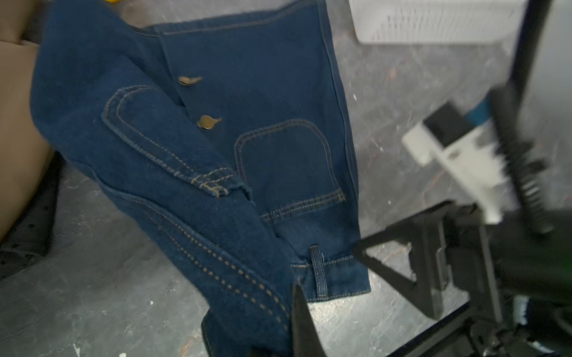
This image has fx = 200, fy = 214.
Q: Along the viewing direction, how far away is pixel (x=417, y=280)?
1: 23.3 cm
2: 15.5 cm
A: 2
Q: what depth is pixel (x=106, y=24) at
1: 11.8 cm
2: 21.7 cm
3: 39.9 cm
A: 2
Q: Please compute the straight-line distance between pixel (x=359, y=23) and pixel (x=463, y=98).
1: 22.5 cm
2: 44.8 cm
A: 1
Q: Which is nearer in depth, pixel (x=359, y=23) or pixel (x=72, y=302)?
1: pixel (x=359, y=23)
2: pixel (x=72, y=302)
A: 2
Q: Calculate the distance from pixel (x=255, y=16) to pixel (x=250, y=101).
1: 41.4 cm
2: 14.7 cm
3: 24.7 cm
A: 2
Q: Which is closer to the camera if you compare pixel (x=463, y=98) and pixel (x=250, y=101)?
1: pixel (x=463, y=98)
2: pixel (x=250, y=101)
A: 2
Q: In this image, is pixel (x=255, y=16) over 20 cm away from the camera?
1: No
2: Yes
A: 2
